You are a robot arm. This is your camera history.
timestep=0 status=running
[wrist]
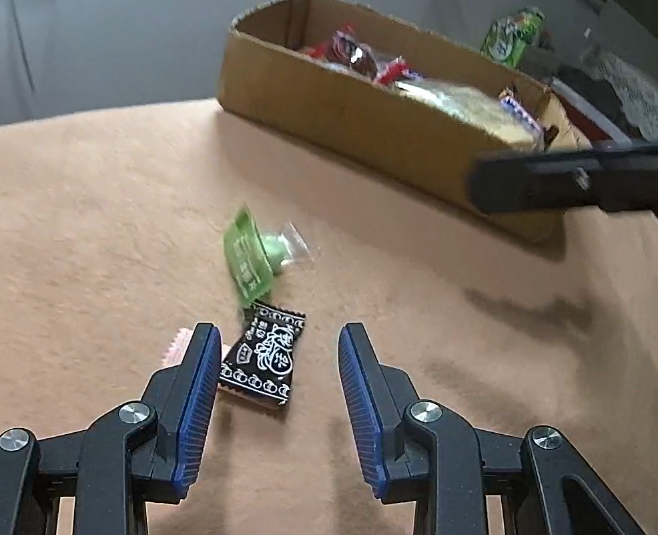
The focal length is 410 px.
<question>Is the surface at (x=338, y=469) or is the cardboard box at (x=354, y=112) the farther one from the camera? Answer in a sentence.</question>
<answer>Out of the surface at (x=338, y=469) and the cardboard box at (x=354, y=112), the one further from the camera is the cardboard box at (x=354, y=112).</answer>
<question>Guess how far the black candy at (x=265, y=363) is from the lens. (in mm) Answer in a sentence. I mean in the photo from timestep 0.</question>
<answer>From where the picture was taken, the black candy at (x=265, y=363) is about 155 mm away.</answer>
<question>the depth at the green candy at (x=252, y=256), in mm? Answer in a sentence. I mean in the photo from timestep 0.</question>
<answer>The camera sees the green candy at (x=252, y=256) at a depth of 182 mm.</answer>
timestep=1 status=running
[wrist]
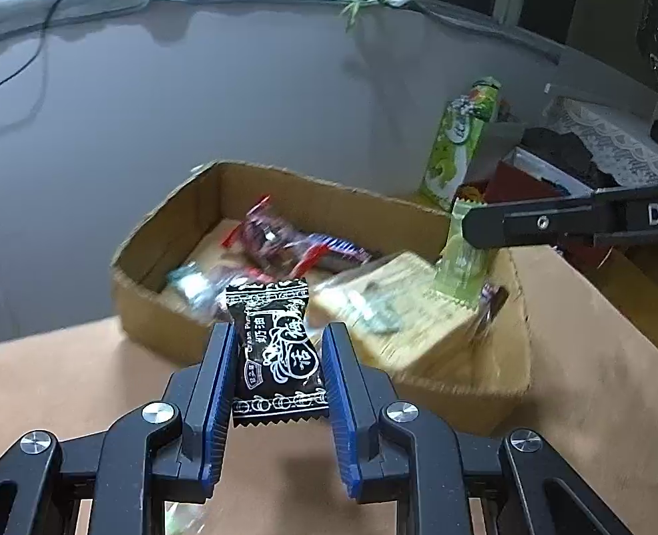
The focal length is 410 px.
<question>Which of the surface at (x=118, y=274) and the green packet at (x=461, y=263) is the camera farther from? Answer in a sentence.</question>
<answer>Given the surface at (x=118, y=274) and the green packet at (x=461, y=263), the farther one from the lens is the surface at (x=118, y=274).</answer>
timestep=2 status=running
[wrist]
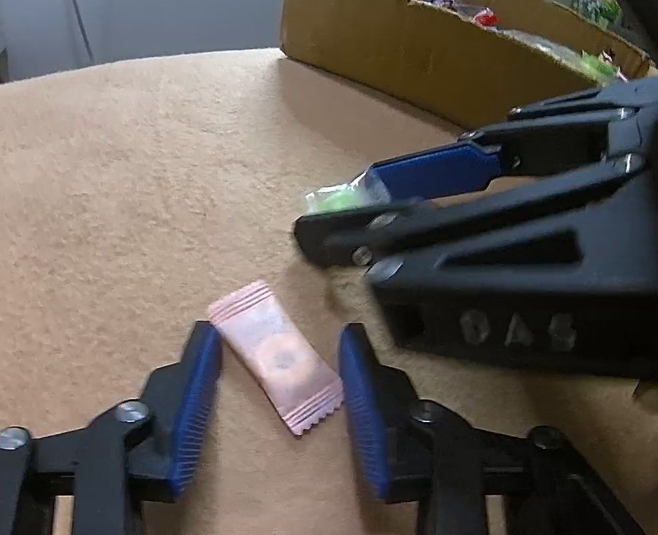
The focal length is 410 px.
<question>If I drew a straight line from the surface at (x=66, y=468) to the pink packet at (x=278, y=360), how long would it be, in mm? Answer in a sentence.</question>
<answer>Measured in 3D, the distance from the surface at (x=66, y=468) to the pink packet at (x=278, y=360) is 69 mm.</answer>
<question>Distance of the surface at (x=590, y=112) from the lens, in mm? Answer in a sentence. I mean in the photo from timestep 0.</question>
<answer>Judging by eye, the surface at (x=590, y=112) is 817 mm from the camera.</answer>
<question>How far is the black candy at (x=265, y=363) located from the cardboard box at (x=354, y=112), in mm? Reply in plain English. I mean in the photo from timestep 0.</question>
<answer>Straight-line distance, the black candy at (x=265, y=363) to the cardboard box at (x=354, y=112): 157 mm.</answer>
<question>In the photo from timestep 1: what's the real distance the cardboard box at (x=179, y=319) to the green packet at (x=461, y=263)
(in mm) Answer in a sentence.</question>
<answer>A string stretched from the cardboard box at (x=179, y=319) to the green packet at (x=461, y=263) would measure 146 mm.</answer>
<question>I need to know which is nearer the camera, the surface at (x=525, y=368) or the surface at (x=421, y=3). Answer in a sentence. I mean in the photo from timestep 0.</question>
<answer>Of the surface at (x=421, y=3) and the surface at (x=525, y=368), the one nearer the lens is the surface at (x=525, y=368).</answer>
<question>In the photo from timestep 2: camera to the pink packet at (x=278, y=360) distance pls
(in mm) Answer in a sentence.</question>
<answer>The estimated depth of the pink packet at (x=278, y=360) from the camera is 119 mm.</answer>
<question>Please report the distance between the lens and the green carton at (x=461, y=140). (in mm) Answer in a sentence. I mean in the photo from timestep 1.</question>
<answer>Measured from the camera, the green carton at (x=461, y=140) is 857 mm away.</answer>
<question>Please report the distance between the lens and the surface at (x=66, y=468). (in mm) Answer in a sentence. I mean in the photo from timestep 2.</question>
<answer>From the lens, the surface at (x=66, y=468) is about 61 mm away.</answer>
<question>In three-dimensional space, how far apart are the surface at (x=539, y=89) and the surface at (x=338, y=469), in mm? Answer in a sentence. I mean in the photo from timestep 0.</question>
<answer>The estimated distance from the surface at (x=338, y=469) to the surface at (x=539, y=89) is 358 mm.</answer>
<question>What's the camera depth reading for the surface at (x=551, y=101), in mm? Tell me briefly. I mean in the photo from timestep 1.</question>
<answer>The surface at (x=551, y=101) sits 1062 mm from the camera.</answer>
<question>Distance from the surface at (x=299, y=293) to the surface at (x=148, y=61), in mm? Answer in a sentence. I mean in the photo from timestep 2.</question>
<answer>distance from the surface at (x=148, y=61) to the surface at (x=299, y=293) is roughly 175 mm</answer>
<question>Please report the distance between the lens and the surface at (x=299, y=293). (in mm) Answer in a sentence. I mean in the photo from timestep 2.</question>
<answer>The distance from the camera to the surface at (x=299, y=293) is 138 mm.</answer>
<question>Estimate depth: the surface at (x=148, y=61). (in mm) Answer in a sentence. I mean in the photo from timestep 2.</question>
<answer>Looking through the camera, the surface at (x=148, y=61) is about 204 mm away.</answer>
